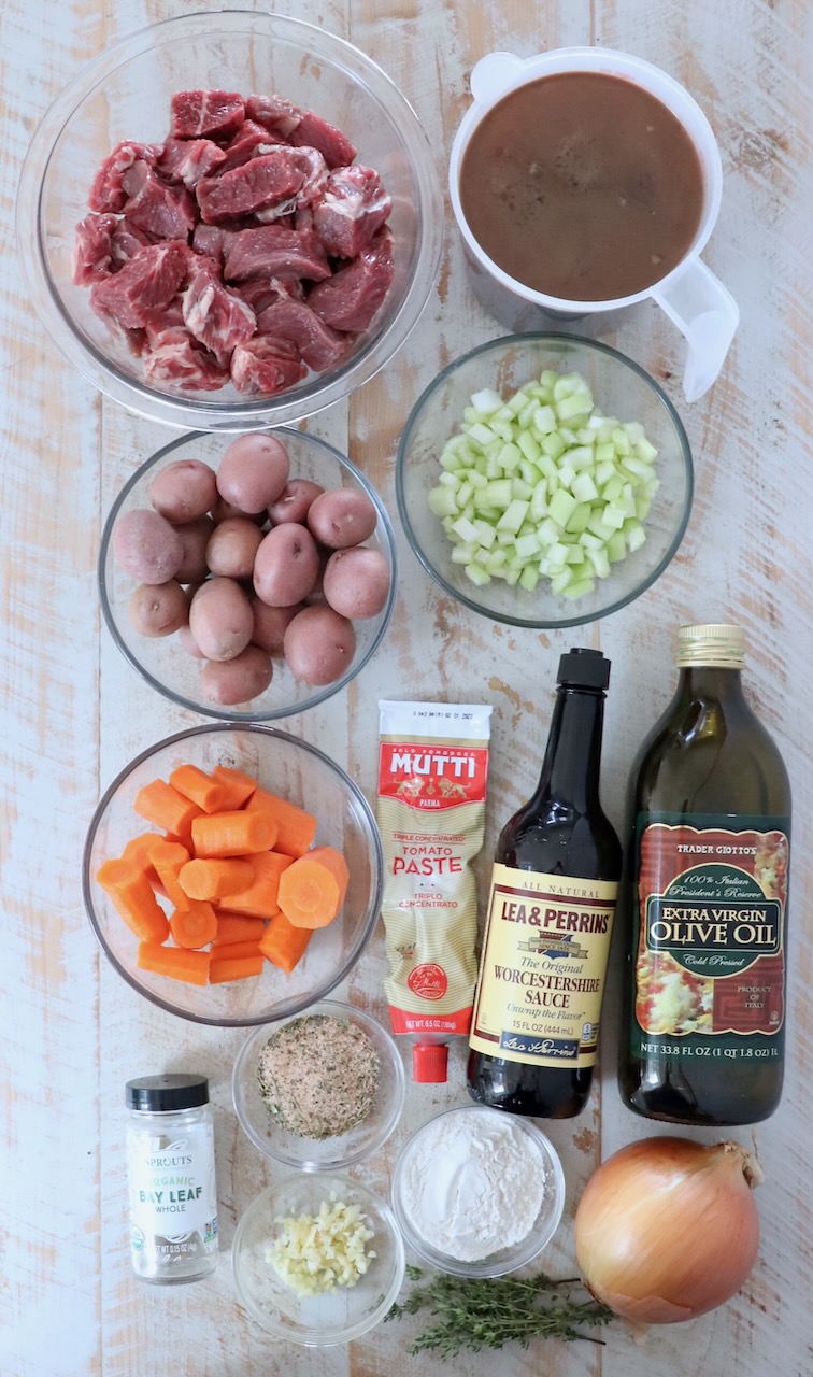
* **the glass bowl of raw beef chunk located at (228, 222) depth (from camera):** 70.2 centimeters
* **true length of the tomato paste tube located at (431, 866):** 19.9 centimeters
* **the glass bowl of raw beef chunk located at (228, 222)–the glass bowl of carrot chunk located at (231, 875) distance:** 31.9 centimeters
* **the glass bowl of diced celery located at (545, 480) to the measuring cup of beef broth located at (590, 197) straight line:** 13.9 centimeters
